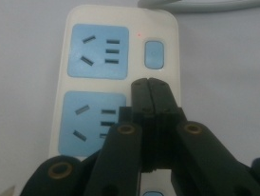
**What is the Euclidean distance between the strip at x=119, y=63 and the small blue-grey push button at x=154, y=53? Use a full sentence.**
The distance from the strip at x=119, y=63 to the small blue-grey push button at x=154, y=53 is 2.2 centimetres.

**What does the small blue-grey push button at x=154, y=53 measure across? Use a full sentence.**
The real-world width of the small blue-grey push button at x=154, y=53 is close to 1.2 centimetres.

**please estimate depth for the strip at x=119, y=63
Use a full sentence.**
The z-distance from the camera to the strip at x=119, y=63 is 12.1 centimetres.

